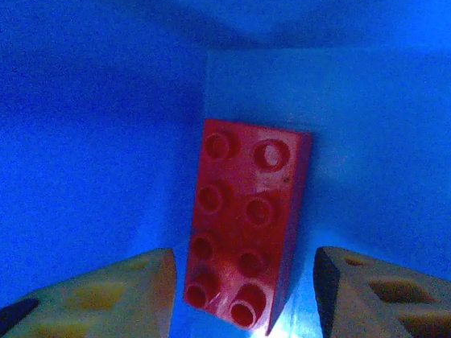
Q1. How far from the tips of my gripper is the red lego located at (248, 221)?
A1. 1.3cm from the fingertips.

